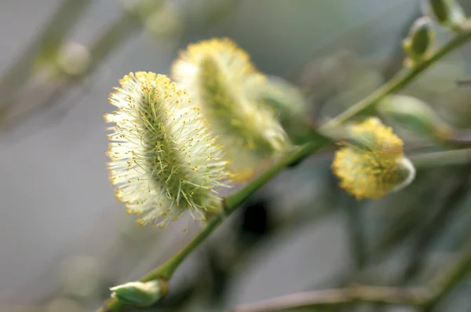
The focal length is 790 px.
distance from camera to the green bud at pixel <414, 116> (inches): 7.0
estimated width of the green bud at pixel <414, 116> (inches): 0.3
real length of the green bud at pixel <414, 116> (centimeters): 1.7
